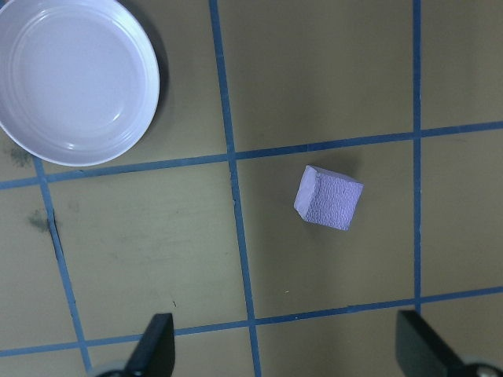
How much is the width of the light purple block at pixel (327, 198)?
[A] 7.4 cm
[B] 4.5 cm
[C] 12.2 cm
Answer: [A] 7.4 cm
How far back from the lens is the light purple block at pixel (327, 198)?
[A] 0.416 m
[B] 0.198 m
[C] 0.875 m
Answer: [A] 0.416 m
